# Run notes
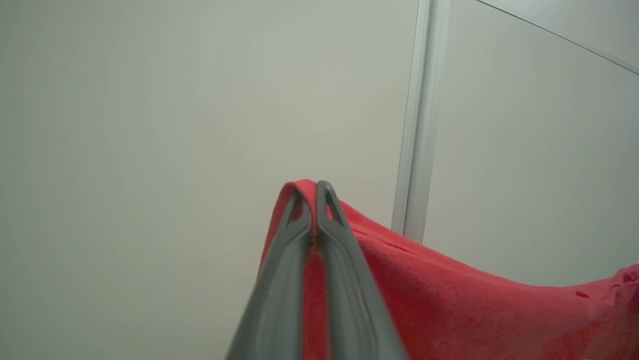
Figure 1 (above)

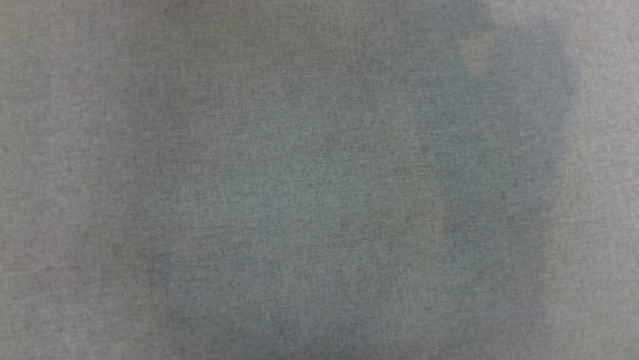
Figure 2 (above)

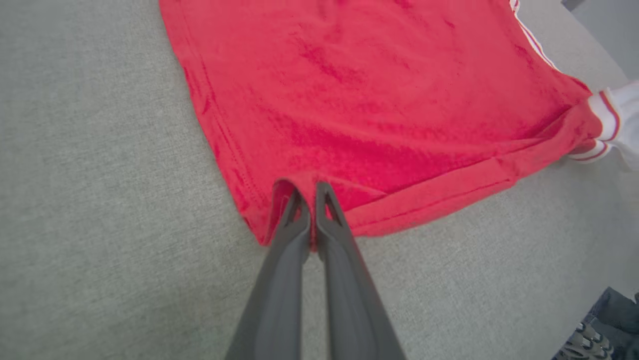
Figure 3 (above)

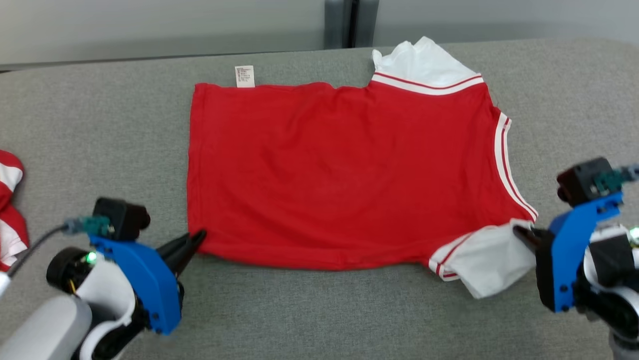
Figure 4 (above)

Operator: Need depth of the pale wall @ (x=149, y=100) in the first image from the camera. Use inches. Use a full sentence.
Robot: The pale wall @ (x=149, y=100) in the first image is at a depth of 14.6in.
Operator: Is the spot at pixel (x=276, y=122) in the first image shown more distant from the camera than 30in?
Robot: No
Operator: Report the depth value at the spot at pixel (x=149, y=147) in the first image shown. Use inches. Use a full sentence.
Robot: Along the camera's viewing axis, the spot at pixel (x=149, y=147) in the first image shown is 14.5in out.
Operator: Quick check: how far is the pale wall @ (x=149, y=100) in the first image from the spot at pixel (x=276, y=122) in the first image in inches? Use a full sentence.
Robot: The estimated distance from the spot at pixel (x=276, y=122) in the first image to the pale wall @ (x=149, y=100) in the first image is 7.7in.
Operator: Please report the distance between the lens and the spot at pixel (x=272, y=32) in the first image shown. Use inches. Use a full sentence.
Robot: From the lens, the spot at pixel (x=272, y=32) in the first image shown is about 16.5in away.
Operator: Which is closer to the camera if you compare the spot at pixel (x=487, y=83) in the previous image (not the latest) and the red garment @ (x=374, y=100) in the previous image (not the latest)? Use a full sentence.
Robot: From the camera's viewpoint, the closer of the spot at pixel (x=487, y=83) in the previous image (not the latest) and the red garment @ (x=374, y=100) in the previous image (not the latest) is the red garment @ (x=374, y=100) in the previous image (not the latest).
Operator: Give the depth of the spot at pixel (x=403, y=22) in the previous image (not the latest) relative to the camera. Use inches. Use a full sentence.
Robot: The spot at pixel (x=403, y=22) in the previous image (not the latest) is at a depth of 10.0in.
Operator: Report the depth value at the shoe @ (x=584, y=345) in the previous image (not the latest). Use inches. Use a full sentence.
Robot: Along the camera's viewing axis, the shoe @ (x=584, y=345) in the previous image (not the latest) is 7.6in out.
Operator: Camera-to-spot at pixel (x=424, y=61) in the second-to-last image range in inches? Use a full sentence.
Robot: The camera is separated from the spot at pixel (x=424, y=61) in the second-to-last image by 9.3in.
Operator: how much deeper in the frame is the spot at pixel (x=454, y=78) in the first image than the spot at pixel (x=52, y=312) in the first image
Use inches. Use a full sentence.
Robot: Relative to the spot at pixel (x=52, y=312) in the first image, the spot at pixel (x=454, y=78) in the first image is further back by 6.6in.
